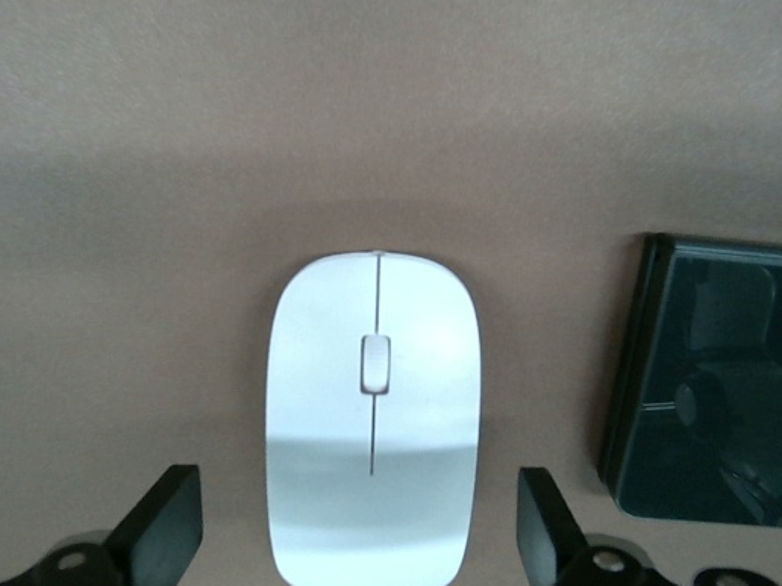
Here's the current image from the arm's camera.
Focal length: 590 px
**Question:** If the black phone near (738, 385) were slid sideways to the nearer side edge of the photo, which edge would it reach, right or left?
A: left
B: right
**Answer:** B: right

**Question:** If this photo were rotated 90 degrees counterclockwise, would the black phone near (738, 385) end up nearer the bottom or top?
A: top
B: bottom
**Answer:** A: top

